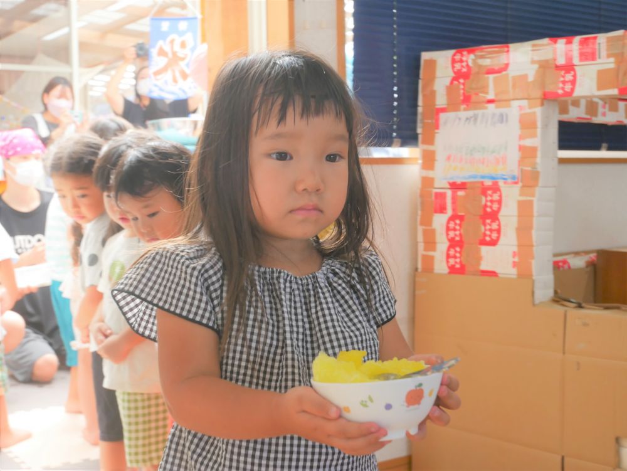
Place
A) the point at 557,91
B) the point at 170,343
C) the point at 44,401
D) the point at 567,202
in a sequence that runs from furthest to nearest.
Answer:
the point at 567,202 > the point at 44,401 > the point at 557,91 > the point at 170,343

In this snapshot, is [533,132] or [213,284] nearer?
[213,284]

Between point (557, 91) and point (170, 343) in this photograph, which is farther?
point (557, 91)

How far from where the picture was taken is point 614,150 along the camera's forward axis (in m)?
3.14

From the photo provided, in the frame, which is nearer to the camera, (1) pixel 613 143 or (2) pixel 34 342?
(2) pixel 34 342

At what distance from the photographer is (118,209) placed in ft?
6.10

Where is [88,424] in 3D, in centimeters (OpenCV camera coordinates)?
(-78, 66, 245)

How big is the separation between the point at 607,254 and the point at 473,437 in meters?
0.91

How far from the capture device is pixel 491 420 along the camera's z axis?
2.30 metres

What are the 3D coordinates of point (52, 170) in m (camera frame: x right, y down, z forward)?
(-0.82, -0.20, 2.21)

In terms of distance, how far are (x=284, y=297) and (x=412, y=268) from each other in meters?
1.47

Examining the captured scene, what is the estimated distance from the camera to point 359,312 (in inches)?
45.9

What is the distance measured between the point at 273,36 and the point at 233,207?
133 centimetres

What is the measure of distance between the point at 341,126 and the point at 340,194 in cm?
10

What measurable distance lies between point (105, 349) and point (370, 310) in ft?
2.92

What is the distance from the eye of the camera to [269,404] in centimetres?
91

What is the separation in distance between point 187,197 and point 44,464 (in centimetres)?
155

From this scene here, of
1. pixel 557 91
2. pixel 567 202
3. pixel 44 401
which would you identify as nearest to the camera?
pixel 557 91

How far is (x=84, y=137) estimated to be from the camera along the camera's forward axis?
2158 mm

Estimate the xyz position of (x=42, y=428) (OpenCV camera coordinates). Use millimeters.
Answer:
(-932, 663, 2432)

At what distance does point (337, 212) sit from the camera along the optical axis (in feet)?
3.53

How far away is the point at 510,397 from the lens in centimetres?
226

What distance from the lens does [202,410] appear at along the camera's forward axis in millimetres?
953
